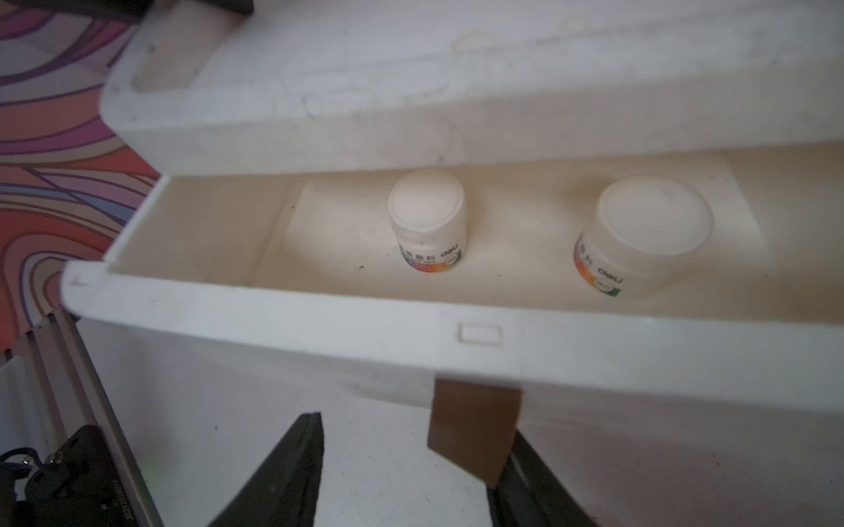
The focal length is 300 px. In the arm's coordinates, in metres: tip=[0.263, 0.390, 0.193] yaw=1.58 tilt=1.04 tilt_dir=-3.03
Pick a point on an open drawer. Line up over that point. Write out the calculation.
Open drawer: pixel (319, 328)
Going straight down, the gripper lands at: (448, 453)
Offset right in the image ≈ -0.020 m
Offset up in the image ≈ 0.020 m
Image right, in the arm's axes = (cos(yaw), sin(yaw)) = (cos(1.58), sin(1.58)) = (-0.009, 1.000)
Image up, in the arm's axes = (-sin(yaw), cos(yaw)) = (-1.000, -0.009)
Move = offset right × image right + offset up × image up = -0.020 × (-0.009, 1.000) + 0.020 × (-1.000, -0.009) = (-0.020, -0.020) m
Target = tip + move = (0.263, 0.390) + (-0.020, -0.020) = (0.243, 0.370) m
Length of the move = √((-0.020)² + (-0.020)²) = 0.028 m
Lined up before the move (within 0.02 m)? 0.028 ≥ 0.02, so no
